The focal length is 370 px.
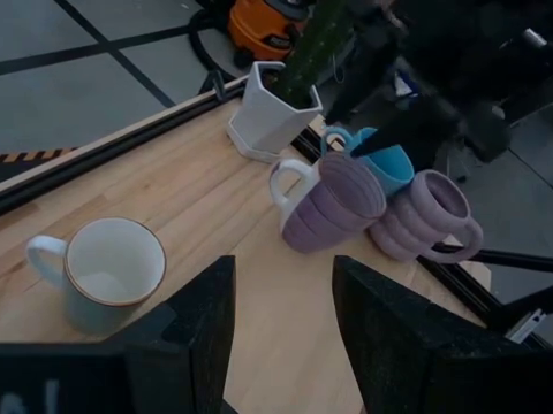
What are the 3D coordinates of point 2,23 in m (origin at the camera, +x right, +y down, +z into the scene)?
(-1.355, -0.910, 1.760)

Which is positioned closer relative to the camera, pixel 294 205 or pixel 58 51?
pixel 294 205

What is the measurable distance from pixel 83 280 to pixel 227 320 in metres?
0.283

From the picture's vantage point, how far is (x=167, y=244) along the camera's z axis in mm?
520

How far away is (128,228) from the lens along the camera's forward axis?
37.2 centimetres

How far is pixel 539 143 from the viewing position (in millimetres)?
4935

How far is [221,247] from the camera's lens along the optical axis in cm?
56.8

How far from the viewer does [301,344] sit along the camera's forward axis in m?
0.367

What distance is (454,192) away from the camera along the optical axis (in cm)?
49.5

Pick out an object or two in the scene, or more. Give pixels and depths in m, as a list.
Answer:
- white mug (108, 270): 0.340 m

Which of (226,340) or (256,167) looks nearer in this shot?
(226,340)

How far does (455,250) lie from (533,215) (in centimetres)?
364.3

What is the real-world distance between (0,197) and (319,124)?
0.667 meters

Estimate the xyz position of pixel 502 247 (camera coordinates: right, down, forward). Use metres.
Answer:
(1.674, 0.305, 2.848)

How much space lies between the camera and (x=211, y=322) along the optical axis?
0.070m

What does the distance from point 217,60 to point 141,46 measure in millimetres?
533

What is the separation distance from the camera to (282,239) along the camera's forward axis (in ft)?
1.423

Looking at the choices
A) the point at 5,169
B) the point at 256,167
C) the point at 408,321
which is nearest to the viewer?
the point at 408,321
